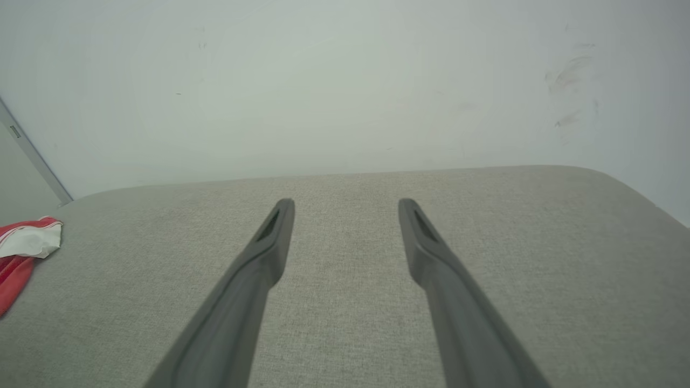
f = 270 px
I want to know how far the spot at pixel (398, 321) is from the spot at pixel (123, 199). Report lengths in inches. 23.8 inches
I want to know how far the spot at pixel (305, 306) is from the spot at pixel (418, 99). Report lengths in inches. 18.8 inches
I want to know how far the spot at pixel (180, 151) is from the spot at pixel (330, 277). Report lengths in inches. 25.4 inches
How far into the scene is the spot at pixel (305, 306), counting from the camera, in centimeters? 24.8 centimeters
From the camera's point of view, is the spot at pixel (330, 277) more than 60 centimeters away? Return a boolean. False
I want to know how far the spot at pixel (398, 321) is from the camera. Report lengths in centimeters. 22.5 centimeters
